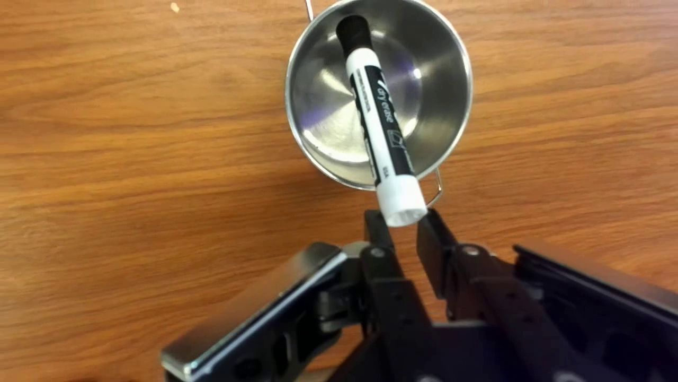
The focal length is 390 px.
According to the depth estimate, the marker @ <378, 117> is 0.17m from the camera.
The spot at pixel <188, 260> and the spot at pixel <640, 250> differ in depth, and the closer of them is the spot at pixel <188, 260>.
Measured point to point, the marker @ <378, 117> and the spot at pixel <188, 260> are 0.18m apart.
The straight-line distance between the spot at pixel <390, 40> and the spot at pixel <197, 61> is 0.12m.
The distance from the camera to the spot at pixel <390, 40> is 0.22m.
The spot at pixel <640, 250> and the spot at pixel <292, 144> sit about 0.29m from each other.
